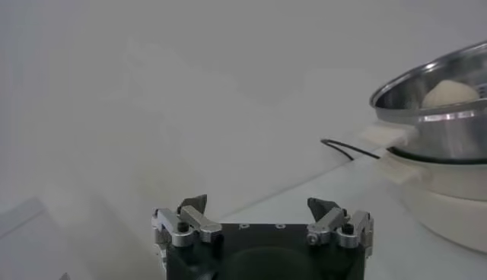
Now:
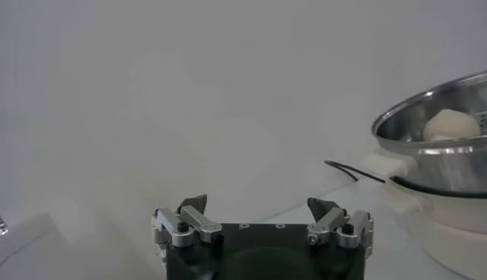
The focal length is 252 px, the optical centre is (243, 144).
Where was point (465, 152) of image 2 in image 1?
[466, 117]
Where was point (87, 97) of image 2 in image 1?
[75, 75]
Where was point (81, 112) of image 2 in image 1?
[69, 92]
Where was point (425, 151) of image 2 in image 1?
[426, 118]
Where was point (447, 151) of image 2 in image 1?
[447, 116]
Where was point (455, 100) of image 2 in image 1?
[456, 71]
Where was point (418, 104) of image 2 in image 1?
[417, 77]
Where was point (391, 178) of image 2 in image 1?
[389, 150]
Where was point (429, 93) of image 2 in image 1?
[429, 66]
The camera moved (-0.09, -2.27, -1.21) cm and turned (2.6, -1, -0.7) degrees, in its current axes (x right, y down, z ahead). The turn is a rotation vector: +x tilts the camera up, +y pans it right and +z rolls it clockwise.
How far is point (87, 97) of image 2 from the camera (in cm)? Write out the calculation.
Match in image 1: (75, 75)
Lens distortion: small
With the camera's turn undone = (75, 75) rotated by (-2.6, 1, 0.7) degrees = (84, 86)
Disparity in y = 86 - 97 = -11 px
Pixels from centre = 86 - 144 = -58 px
Depth = (focal length * move down - pixels from centre * move ahead) / disparity = (252 * (-2.27) - (-58) * (-1.21)) / (-11) = (-572.04 - 70.18) / (-11) = -642.22 / (-11) = 58.4 cm
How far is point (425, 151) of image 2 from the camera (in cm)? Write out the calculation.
Match in image 1: (426, 118)
Lens distortion: small
With the camera's turn undone = (426, 118) rotated by (-2.6, 1, 0.7) degrees = (432, 132)
Disparity in y = 132 - 151 = -19 px
Pixels from centre = 132 - 144 = -12 px
Depth = (focal length * move down - pixels from centre * move ahead) / disparity = (252 * (-2.27) - (-12) * (-1.21)) / (-19) = (-572.04 - 14.52) / (-19) = -586.56 / (-19) = 30.9 cm
